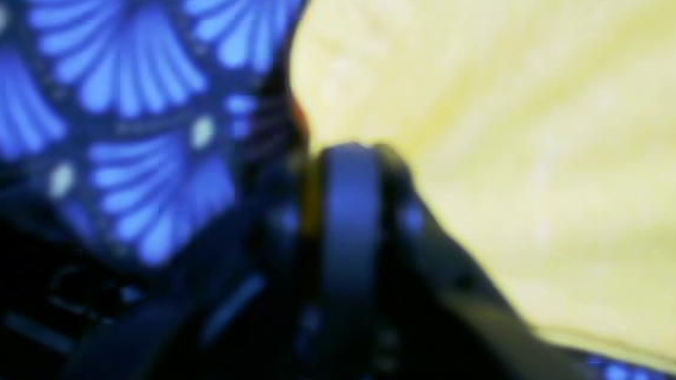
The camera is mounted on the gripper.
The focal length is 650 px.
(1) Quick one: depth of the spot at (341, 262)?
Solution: approximately 3.8 in
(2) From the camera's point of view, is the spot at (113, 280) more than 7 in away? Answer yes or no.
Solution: no
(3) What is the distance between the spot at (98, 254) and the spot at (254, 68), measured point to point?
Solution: approximately 1.7 in
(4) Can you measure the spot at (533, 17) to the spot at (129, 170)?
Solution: approximately 3.2 in
